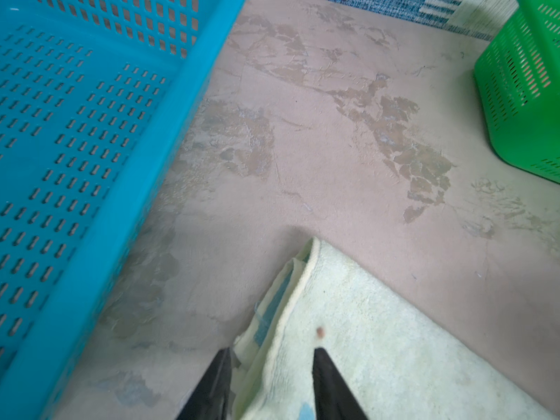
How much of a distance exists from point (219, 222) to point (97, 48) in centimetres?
20.4

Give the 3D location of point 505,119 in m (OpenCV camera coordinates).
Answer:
(0.287, -0.108, 0.305)

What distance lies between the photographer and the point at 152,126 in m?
0.096

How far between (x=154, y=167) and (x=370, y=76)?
32.5 centimetres

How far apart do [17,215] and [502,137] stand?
1.647 ft

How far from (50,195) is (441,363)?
32.9 centimetres

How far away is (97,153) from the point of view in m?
0.187

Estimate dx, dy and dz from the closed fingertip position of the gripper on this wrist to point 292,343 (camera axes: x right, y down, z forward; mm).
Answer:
(12, 41, 75)

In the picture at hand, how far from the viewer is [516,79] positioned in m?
0.297

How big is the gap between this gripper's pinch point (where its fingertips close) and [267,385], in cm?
8.0

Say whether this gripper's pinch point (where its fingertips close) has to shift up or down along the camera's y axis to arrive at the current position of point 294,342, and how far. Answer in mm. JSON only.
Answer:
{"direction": "down", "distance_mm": 40}

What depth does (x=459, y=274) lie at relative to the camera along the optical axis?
242mm

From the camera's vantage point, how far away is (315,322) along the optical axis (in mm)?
178

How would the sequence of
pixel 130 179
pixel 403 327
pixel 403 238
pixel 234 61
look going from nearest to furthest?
pixel 130 179, pixel 403 327, pixel 403 238, pixel 234 61

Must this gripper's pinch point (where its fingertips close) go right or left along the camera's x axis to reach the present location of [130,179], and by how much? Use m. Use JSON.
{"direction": "left", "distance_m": 0.053}

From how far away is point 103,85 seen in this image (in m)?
0.209

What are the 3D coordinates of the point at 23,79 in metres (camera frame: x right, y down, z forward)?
(-0.222, -0.106, 0.193)

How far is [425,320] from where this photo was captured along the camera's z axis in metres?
0.210

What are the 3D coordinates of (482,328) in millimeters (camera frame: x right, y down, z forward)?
(188, 103, 227)

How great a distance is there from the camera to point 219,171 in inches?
8.41

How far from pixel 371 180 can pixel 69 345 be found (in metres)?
0.255

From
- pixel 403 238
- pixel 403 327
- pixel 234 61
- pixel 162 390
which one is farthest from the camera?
pixel 234 61

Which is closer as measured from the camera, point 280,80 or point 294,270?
point 294,270

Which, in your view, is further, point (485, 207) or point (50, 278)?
point (485, 207)

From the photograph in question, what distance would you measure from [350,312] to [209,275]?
0.113 m

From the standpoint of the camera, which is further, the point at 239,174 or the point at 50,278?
the point at 239,174

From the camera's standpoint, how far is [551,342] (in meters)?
0.242
